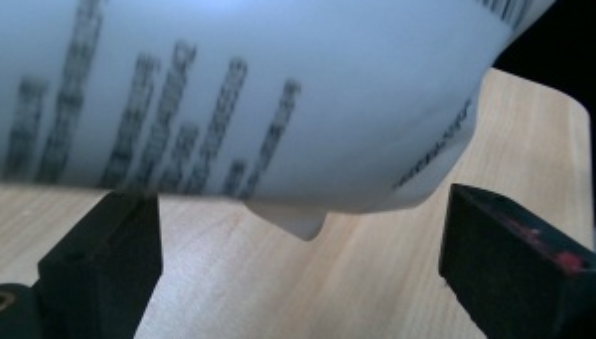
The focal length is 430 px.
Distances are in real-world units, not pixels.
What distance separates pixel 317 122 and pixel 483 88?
0.267 metres

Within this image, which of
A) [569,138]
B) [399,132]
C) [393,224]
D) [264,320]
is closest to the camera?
[399,132]

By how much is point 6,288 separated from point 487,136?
0.802ft

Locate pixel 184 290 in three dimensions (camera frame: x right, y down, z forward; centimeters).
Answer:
(-3.8, 4.0, 13.9)

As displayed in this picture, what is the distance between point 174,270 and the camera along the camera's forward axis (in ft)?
0.472

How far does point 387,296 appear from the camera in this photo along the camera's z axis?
0.503ft

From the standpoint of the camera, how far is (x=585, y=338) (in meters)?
0.069

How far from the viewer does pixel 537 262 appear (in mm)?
73

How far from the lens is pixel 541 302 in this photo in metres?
0.072

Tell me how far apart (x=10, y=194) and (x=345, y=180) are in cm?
14.7

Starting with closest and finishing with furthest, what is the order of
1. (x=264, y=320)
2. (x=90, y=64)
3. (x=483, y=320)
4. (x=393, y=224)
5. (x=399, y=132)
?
(x=90, y=64)
(x=399, y=132)
(x=483, y=320)
(x=264, y=320)
(x=393, y=224)

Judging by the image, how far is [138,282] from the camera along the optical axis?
0.079 metres

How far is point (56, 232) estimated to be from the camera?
14.6 centimetres

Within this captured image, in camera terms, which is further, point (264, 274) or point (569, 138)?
point (569, 138)

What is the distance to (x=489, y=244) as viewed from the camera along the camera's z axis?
3.35 inches

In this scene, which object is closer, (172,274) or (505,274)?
(505,274)

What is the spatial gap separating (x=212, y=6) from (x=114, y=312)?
2.00 inches

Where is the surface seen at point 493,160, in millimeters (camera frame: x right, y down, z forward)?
(101, -4, 234)

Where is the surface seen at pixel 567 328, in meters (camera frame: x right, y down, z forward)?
(0.041, 0.024, 0.069)

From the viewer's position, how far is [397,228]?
180mm

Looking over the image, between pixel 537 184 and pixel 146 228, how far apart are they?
20.6 cm
